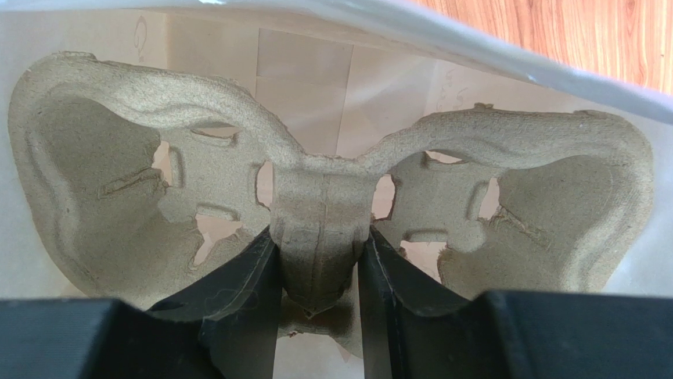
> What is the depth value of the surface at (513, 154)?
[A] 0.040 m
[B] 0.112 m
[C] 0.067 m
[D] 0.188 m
[B] 0.112 m
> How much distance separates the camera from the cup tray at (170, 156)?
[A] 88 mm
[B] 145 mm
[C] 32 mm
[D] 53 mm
[B] 145 mm
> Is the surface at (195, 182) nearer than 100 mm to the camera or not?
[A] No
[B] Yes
[A] No
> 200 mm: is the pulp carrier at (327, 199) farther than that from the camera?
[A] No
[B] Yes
[A] No
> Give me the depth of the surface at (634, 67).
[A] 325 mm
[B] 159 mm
[A] 325 mm
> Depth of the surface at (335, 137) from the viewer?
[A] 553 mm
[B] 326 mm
[B] 326 mm
